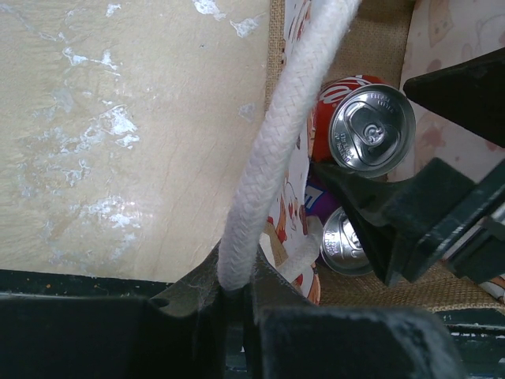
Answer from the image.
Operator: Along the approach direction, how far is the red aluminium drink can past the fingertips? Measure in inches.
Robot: Approximately 2.6 inches.
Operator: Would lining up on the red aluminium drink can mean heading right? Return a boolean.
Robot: True
